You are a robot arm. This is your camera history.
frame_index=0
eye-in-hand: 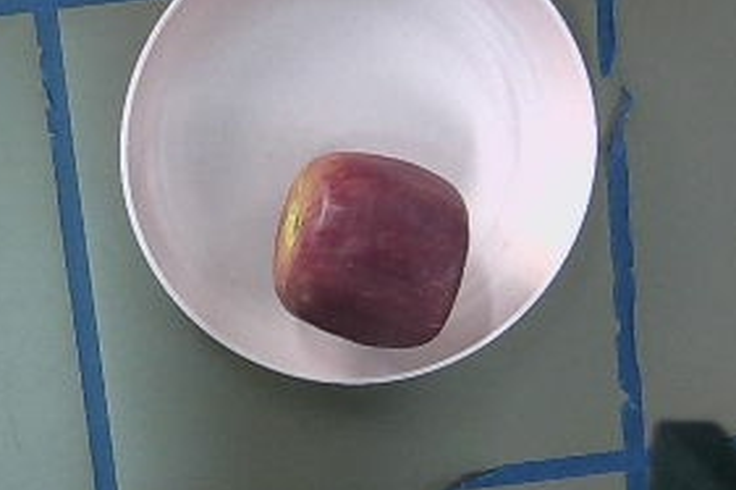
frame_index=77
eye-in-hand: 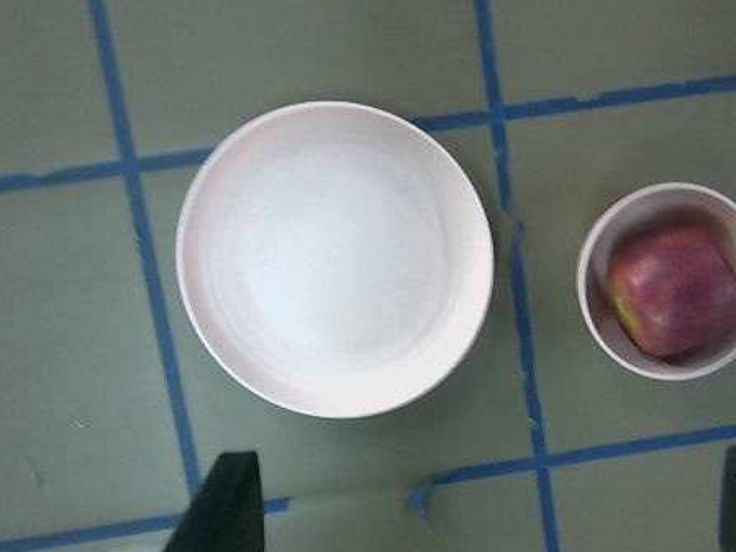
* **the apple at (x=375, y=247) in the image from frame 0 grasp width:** 7 centimetres
